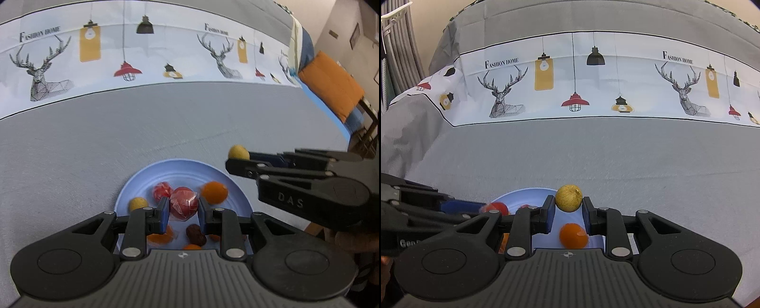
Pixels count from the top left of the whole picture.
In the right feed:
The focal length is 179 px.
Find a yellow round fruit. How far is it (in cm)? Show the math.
Pixel: (569, 198)
Endpoints: (568, 184), (568, 212)
Span in pixels = 212 - 184 = 28 px
Actual span ~ 2.3 cm
Distance = focal length * actual span / span in pixels = 179 * 2.3 / 28 = 14.7 cm
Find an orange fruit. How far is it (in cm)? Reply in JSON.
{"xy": [573, 236], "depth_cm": 21.0}
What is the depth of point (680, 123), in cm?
42.4
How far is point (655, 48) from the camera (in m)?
0.45
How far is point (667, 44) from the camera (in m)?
0.44
